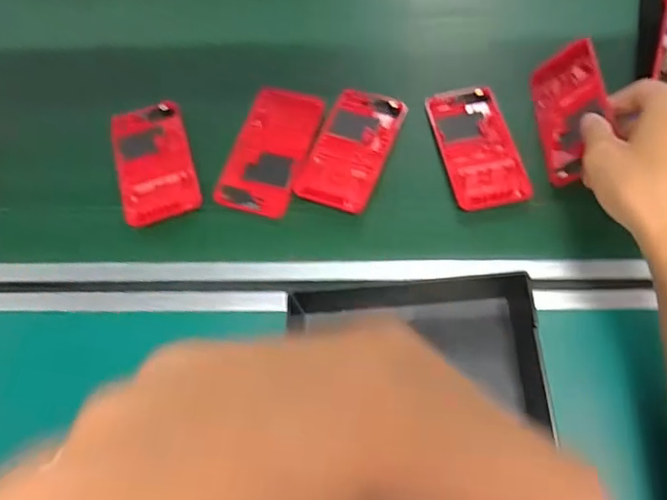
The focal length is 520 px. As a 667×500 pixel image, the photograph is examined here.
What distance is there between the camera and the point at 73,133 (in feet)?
2.465

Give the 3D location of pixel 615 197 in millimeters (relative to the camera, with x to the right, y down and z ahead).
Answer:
(178, -33, 314)

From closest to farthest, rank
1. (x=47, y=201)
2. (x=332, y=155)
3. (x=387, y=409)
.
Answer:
(x=387, y=409) → (x=332, y=155) → (x=47, y=201)

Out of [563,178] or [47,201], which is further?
[47,201]

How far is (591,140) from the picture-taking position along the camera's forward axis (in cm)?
35.0

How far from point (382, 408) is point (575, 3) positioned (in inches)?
28.41

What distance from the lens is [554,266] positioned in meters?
0.403

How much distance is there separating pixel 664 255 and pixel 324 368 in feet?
0.774

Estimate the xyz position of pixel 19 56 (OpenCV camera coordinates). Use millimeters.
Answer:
(-388, -240, 675)

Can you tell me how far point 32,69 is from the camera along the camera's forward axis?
2.257ft

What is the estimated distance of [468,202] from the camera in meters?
0.412

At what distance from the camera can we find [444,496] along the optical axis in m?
0.359

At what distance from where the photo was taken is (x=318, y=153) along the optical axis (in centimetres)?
44.8

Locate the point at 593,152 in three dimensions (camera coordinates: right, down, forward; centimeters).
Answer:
(17.8, -6.7, 34.1)

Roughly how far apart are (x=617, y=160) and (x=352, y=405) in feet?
0.809

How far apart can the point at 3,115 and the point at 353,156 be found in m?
0.488

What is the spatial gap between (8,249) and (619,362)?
71.6cm

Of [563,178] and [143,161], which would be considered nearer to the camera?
[563,178]

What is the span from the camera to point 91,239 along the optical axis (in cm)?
78.3

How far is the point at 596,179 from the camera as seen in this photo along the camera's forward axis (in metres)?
0.334

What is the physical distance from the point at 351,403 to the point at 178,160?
0.852 feet

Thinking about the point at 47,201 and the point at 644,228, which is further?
the point at 47,201

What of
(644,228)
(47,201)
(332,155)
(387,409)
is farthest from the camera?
(47,201)
